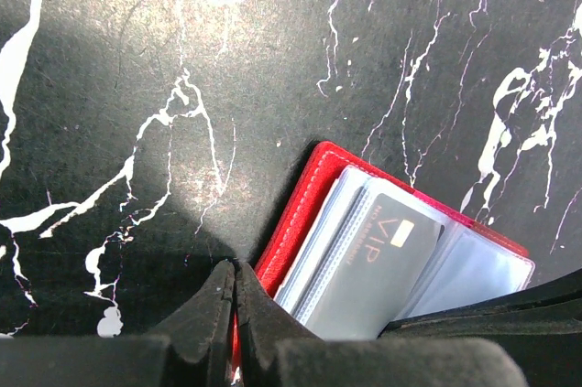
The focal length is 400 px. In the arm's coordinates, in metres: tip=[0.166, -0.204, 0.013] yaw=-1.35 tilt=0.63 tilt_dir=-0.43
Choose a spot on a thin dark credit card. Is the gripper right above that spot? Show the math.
Thin dark credit card: at (390, 249)
Going straight down, the gripper lands at: (231, 268)
Offset right in the picture ≈ 0.062 m
Offset up in the picture ≈ 0.005 m
Picture right, in the arm's axes = (cos(yaw), sin(yaw)) = (cos(-1.35), sin(-1.35)) = (0.219, -0.976)
Picture up, in the arm's axes = (-sin(yaw), cos(yaw)) = (0.976, 0.219)
Move = offset right × picture right + offset up × picture up = 0.062 × (0.219, -0.976) + 0.005 × (0.976, 0.219) = (0.018, -0.059) m
Target = tip + move = (0.166, -0.204) + (0.018, -0.059) = (0.184, -0.263) m
Length of the move = √(0.018² + (-0.059)²) = 0.062 m
Lined up (within 0.02 m)? 0.062 ≥ 0.02, so no
